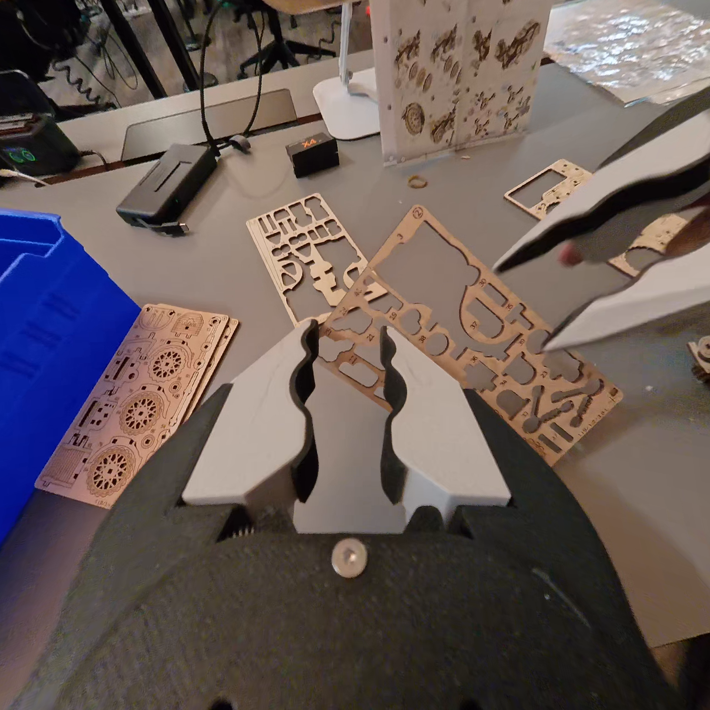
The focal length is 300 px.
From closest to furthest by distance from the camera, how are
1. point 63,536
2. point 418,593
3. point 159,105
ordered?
point 418,593 < point 63,536 < point 159,105

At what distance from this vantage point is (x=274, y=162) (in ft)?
1.252

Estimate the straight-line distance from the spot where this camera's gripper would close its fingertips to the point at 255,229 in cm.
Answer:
23.7

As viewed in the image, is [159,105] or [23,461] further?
[159,105]

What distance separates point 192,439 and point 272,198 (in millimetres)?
346

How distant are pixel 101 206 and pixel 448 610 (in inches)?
20.37

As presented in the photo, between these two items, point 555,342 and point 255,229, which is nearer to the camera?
point 555,342

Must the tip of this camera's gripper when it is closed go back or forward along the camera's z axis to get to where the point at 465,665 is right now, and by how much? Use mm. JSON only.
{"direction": "back", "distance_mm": 113}

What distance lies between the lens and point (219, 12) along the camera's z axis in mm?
2690

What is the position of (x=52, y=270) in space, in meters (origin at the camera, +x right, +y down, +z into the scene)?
(-0.206, -0.057, 0.203)

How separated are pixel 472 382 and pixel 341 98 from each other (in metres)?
0.448

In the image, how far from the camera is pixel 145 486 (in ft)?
0.213

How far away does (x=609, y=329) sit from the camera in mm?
131

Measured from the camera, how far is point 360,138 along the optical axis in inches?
15.21

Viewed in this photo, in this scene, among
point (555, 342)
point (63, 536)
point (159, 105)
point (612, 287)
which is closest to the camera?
point (555, 342)

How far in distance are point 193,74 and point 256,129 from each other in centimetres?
164.9

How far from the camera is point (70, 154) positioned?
1.355 ft

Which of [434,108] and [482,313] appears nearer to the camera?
[482,313]

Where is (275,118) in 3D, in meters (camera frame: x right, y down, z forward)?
(-0.114, -0.340, 0.428)

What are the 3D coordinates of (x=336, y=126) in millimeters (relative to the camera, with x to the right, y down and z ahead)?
(-24, -305, 397)

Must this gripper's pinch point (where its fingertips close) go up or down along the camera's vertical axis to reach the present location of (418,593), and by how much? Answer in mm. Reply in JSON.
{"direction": "down", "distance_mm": 51}

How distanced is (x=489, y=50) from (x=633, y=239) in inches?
10.76

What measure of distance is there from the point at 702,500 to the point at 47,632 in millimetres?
409

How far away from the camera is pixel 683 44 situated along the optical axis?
0.404 metres

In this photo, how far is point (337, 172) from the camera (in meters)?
0.359

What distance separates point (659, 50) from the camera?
404mm

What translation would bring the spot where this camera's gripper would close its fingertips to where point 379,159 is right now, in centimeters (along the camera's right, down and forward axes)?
(3.0, -22.4, 21.1)
